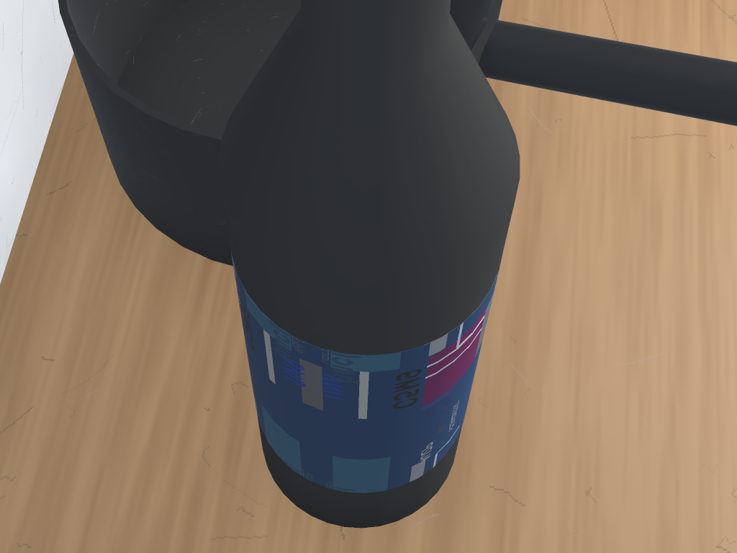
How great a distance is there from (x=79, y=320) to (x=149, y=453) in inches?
2.60

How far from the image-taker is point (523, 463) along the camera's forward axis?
0.459 meters

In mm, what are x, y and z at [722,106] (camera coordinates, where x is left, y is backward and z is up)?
(-123, -414, 59)

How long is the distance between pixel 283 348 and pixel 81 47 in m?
0.167

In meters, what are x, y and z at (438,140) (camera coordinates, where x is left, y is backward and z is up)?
(-0.015, -0.264, 0.030)

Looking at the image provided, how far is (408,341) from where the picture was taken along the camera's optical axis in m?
0.311

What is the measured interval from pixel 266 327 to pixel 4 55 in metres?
0.207

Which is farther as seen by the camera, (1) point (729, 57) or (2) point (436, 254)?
(1) point (729, 57)

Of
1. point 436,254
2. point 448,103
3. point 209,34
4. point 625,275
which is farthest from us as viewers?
point 209,34

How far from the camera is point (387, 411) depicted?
1.146 feet

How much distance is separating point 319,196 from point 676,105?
19.8 cm

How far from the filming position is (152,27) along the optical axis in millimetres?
555

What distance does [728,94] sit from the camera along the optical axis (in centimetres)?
41.2

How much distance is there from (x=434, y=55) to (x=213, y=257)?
261 millimetres

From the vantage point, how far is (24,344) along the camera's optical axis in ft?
1.574

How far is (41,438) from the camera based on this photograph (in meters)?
0.461

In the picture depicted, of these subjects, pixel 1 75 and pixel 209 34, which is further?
pixel 209 34

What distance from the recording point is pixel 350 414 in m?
0.350

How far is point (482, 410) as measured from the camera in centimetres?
47.0

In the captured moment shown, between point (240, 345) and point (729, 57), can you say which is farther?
point (729, 57)

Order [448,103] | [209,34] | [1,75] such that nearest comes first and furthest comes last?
1. [448,103]
2. [1,75]
3. [209,34]

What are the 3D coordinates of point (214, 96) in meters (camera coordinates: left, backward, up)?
(0.069, -0.537, 0.081)

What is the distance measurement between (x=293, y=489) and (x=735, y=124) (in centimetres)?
20.4
